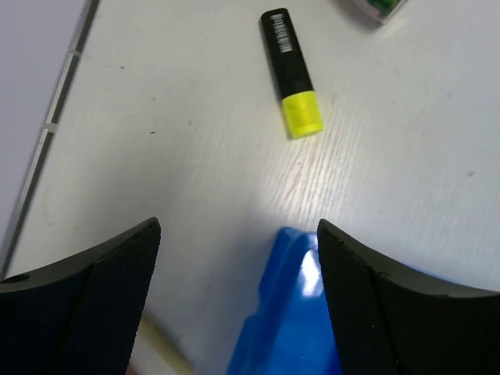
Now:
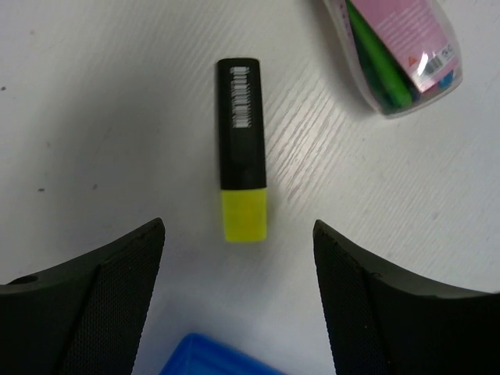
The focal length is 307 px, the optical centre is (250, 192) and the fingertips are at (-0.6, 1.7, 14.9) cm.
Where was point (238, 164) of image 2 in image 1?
[290, 75]
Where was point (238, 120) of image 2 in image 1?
[284, 47]
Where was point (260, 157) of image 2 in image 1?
[304, 68]
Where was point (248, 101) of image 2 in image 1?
[288, 34]
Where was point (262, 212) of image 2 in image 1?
[315, 109]
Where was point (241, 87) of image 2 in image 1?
[281, 26]
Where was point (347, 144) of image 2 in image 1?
[363, 56]
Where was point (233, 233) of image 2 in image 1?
[297, 129]
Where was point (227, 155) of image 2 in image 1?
[282, 71]
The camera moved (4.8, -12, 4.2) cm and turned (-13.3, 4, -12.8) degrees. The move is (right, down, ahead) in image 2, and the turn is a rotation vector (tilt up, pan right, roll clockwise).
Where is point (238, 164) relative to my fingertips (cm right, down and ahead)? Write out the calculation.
Same point in image 1: (290, 75)
Lens distortion: small
Corrected for the turn = (290, 75) rotated by (13.3, -4, 12.8) degrees = (308, -2)
Parallax in y = -2 − 164 = -166 px
Pixels from centre = -2 − 192 = -194 px
Depth = (focal length × move down − pixels from centre × move ahead) ÷ parallax = (307 × (-12) − (-194) × 4.2) ÷ (-166) = (-3684 − (-814.8)) ÷ (-166) = -2869.2 ÷ (-166) = 17.3 cm
Right of the camera = (x − centre x) × depth ÷ focal length = (238 − 250) × 17.3 ÷ 307 = -0.7 cm
Down from the camera = (y − centre y) × depth ÷ focal length = (164 − 192) × 17.3 ÷ 307 = -1.6 cm
From the fingertips = (right, down, depth) − fingertips = (-0.7, -1.6, 17.3) − (-0.6, 1.7, 14.9) = (-0.1, -3.3, 2.4) cm
Between the fingers? no
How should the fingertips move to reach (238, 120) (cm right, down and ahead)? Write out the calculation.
Same point in image 1: (284, 47)
Lens distortion: small
Corrected for the turn = (284, 47) rotated by (13.3, -4, 12.8) degrees = (310, -39)
Parallax in y = -39 − 120 = -159 px
Pixels from centre = -39 − 192 = -231 px
Depth = (focal length × move down − pixels from centre × move ahead) ÷ parallax = (307 × (-12) − (-231) × 4.2) ÷ (-159) = (-3684 − (-970.2)) ÷ (-159) = -2713.8 ÷ (-159) = 17.1 cm
Right of the camera = (x − centre x) × depth ÷ focal length = (238 − 250) × 17.1 ÷ 307 = -0.7 cm
Down from the camera = (y − centre y) × depth ÷ focal length = (120 − 192) × 17.1 ÷ 307 = -4.0 cm
From the fingertips = (right, down, depth) − fingertips = (-0.7, -4.0, 17.1) − (-0.6, 1.7, 14.9) = (-0.1, -5.7, 2.2) cm
Between the fingers? no
